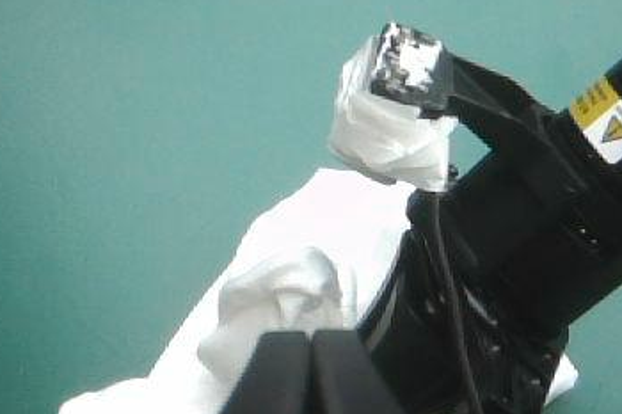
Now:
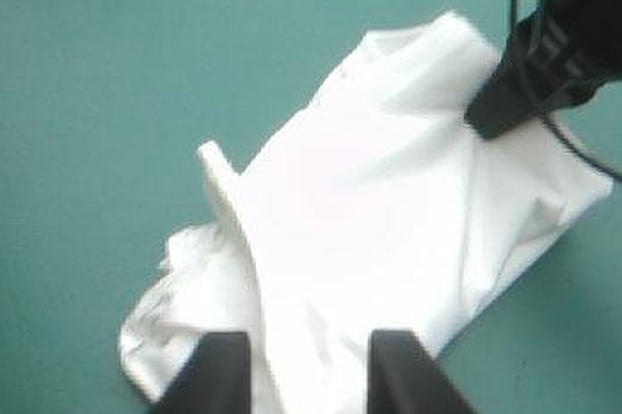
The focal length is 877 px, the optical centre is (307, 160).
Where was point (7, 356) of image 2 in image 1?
[65, 369]
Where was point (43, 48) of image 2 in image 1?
[98, 46]
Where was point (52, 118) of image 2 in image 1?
[107, 119]
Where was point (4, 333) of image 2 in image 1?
[61, 345]
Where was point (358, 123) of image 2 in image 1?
hidden
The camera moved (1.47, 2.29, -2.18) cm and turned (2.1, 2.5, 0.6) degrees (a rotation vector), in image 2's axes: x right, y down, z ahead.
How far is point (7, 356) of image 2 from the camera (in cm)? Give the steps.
Match in image 1: (65, 369)
Lens distortion: small
Without the rotation = (65, 369) rotated by (-2.1, -2.5, -0.6) degrees = (23, 409)
Parallax in y = 409 - 356 = 53 px
Pixels from centre = 409 - 160 = 249 px
Depth = (focal length * move down - pixels from centre * move ahead) / parallax = (877 * 2.29 - 249 * (-2.18)) / 53 = (2008.33 - (-542.82)) / 53 = 2551.15 / 53 = 48.1 cm
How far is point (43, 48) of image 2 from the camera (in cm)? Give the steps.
Match in image 1: (98, 46)
Lens distortion: small
Without the rotation = (98, 46) rotated by (-2.1, -2.5, -0.6) degrees = (57, 80)
Parallax in y = 80 - 48 = 32 px
Pixels from centre = 80 - 160 = -80 px
Depth = (focal length * move down - pixels from centre * move ahead) / parallax = (877 * 2.29 - (-80) * (-2.18)) / 32 = (2008.33 - 174.4) / 32 = 1833.93 / 32 = 57.3 cm
